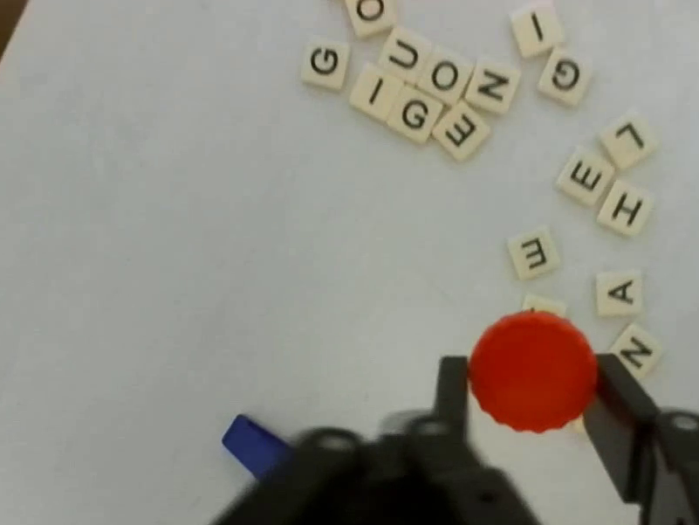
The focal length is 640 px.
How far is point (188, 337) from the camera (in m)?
0.295
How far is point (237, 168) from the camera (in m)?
0.283
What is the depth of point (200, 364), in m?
0.296
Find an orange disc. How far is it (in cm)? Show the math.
Pixel: (533, 361)
Endpoints: (533, 312), (533, 431)
Apparent size = 431 - 312 = 119 px
Real size ≈ 3.0 cm
Distance from the camera = focal length * real size / apparent size = 640 * 3.0 / 119 = 16.1 cm
